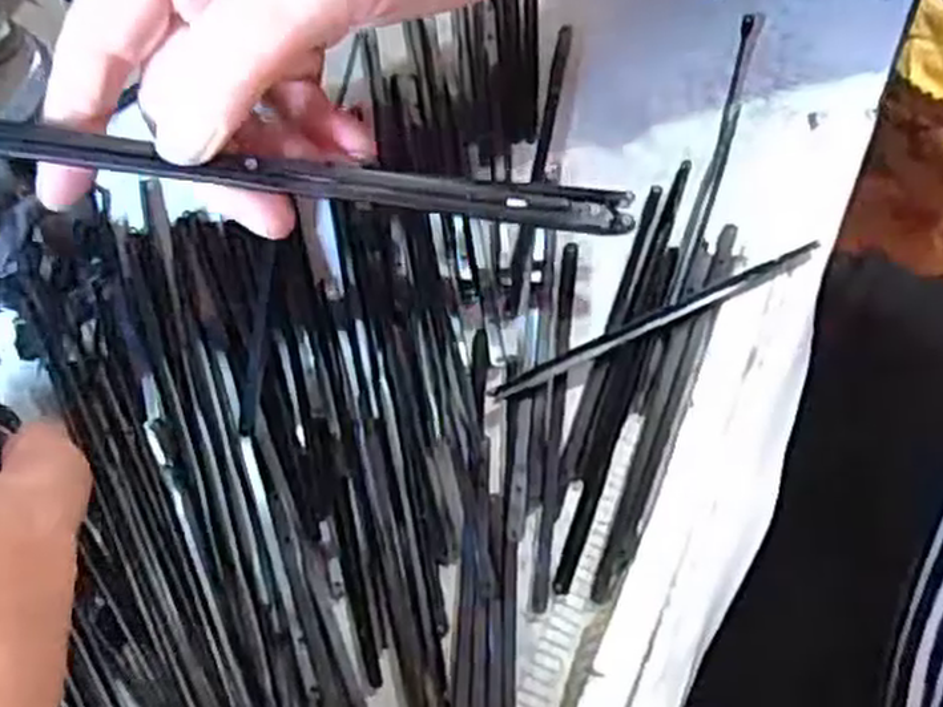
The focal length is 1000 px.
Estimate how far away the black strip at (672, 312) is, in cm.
26.0
